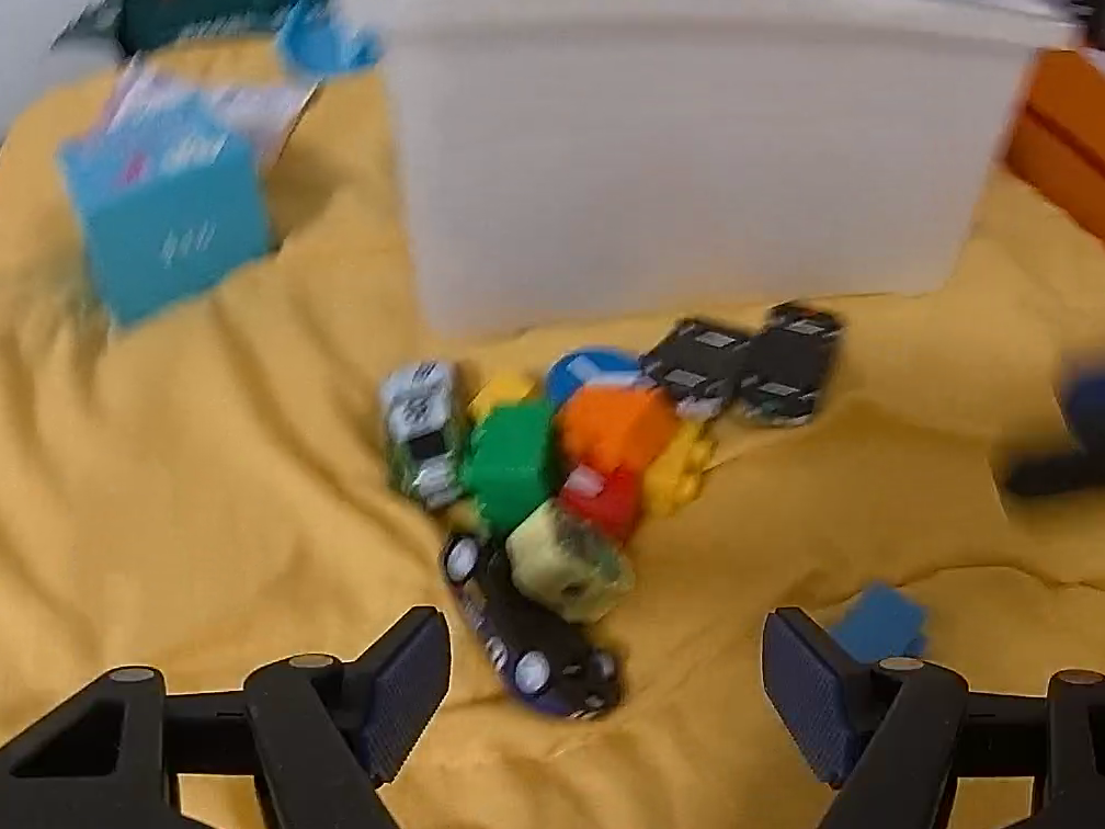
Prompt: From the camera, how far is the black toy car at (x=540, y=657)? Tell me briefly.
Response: It's about 0.195 m away.

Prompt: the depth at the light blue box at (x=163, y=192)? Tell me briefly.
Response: 0.287 m.

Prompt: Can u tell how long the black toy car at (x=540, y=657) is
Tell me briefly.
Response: Maybe 0.058 m.

